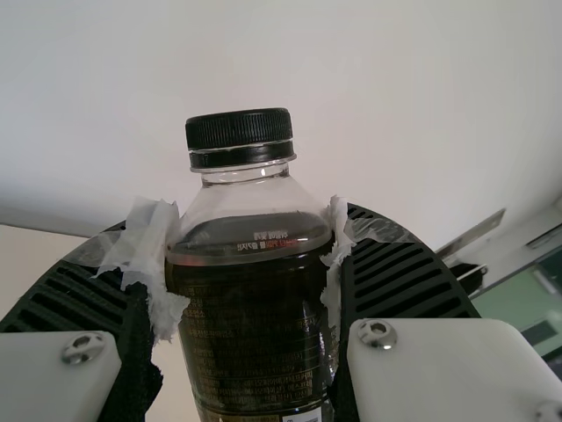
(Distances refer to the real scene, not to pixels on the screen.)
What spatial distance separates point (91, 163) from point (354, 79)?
43.9 cm

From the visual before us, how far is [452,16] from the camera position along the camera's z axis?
1.730 feet

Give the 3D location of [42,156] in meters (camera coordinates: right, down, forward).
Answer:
(-0.349, -0.071, 0.496)

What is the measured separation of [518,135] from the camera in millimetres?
848

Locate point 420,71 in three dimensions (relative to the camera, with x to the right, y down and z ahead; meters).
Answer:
(0.237, -0.228, 0.580)

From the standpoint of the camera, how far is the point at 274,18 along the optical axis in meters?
0.438

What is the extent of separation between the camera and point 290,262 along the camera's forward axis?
9.7cm

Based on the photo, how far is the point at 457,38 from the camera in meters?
0.560

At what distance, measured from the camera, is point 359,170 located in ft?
2.485

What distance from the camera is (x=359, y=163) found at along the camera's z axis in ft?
2.423

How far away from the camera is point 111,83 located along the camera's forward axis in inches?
17.50

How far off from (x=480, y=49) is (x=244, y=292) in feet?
2.244

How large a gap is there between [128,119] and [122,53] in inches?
3.92

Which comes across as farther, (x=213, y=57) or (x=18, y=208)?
(x=18, y=208)

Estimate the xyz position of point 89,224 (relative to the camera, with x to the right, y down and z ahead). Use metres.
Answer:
(-0.349, 0.035, 0.619)

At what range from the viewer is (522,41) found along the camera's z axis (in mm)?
616

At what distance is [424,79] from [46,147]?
0.614m

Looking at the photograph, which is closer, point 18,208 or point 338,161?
point 18,208

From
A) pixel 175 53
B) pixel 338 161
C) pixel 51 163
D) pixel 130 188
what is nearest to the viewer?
pixel 175 53

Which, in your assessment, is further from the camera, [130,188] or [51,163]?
[130,188]

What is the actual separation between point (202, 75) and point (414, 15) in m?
0.323

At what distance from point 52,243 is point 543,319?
3.324 m

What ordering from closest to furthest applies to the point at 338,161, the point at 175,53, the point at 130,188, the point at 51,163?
the point at 175,53 → the point at 51,163 → the point at 130,188 → the point at 338,161
